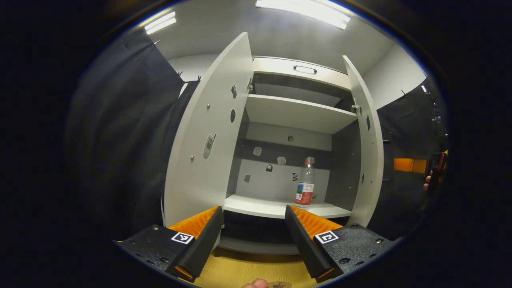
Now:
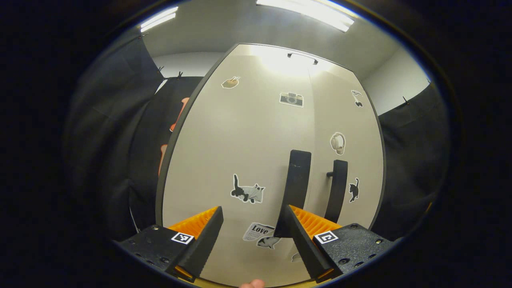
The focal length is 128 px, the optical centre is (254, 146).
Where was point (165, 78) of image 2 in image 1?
[184, 82]
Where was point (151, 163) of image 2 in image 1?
hidden
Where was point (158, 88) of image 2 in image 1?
[180, 91]
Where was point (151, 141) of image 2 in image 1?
hidden
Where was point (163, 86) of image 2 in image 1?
[185, 90]
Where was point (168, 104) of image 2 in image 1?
hidden
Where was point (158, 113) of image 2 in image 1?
hidden
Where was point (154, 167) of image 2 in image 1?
hidden
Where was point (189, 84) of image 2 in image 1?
hidden
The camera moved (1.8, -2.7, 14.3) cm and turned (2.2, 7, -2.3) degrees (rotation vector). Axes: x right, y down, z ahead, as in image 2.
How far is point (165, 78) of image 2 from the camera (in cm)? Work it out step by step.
In image 1: (184, 82)
Lens distortion: too large to triangulate
Depth ≈ 76.3 cm
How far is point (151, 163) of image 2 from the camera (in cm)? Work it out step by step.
In image 1: hidden, so can't triangulate
Depth ≈ 60.3 cm
